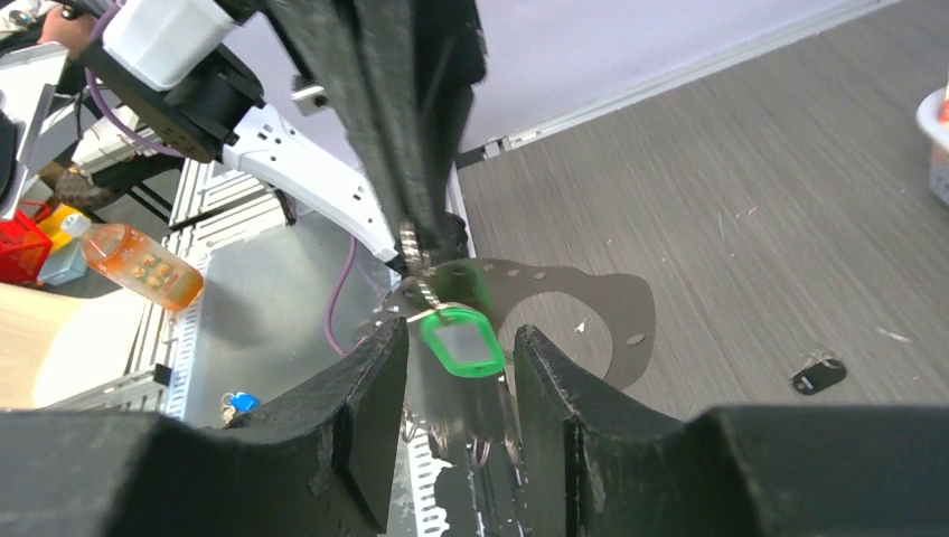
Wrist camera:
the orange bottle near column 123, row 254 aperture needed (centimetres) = 7.7
